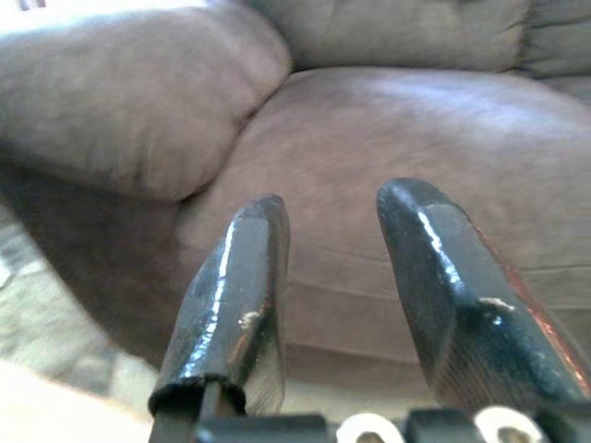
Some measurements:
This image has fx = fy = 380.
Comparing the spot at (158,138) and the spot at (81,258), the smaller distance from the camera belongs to the spot at (158,138).
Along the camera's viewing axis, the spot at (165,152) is 33.2 cm out.
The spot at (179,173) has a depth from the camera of 34.4 cm.
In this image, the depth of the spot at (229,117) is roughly 42.7 cm.
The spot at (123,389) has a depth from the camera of 67.5 cm.
